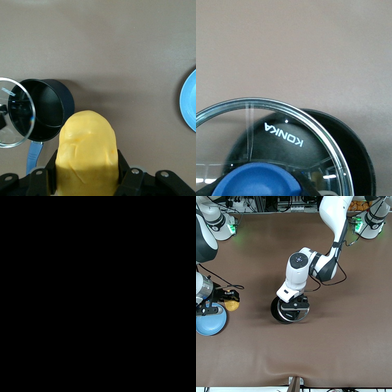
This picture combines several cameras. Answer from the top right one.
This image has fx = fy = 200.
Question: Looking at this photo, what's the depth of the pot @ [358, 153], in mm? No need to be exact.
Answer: The distance between the lens and the pot @ [358, 153] is 271 mm.

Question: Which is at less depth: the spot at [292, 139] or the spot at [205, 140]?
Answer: For the spot at [292, 139] versus the spot at [205, 140], closer to the camera is the spot at [292, 139].

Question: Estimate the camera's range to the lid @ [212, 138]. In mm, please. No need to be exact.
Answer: The lid @ [212, 138] sits 272 mm from the camera.

